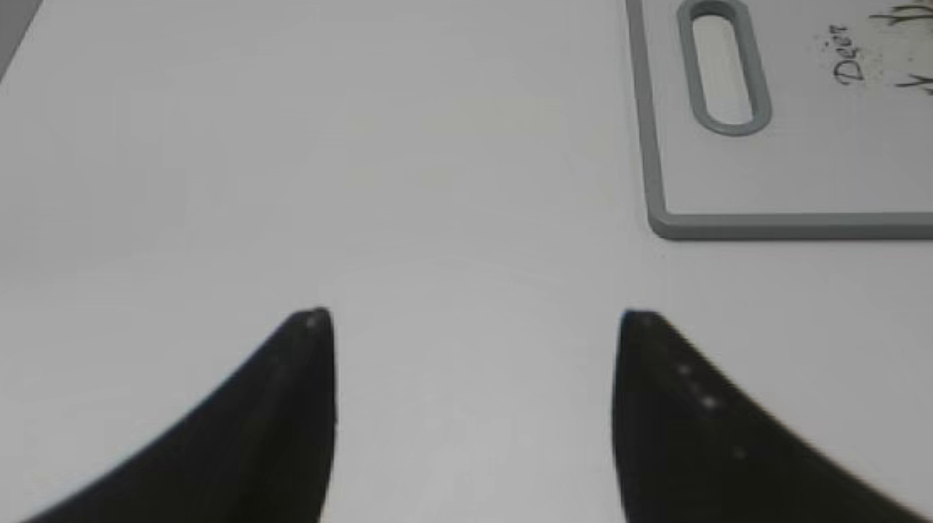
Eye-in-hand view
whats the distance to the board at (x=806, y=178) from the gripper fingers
32.6 centimeters
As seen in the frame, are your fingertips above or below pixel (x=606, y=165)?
below
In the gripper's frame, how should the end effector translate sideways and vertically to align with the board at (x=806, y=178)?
right: 16.4 centimeters and down: 8.0 centimeters
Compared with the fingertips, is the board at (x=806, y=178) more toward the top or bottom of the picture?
top
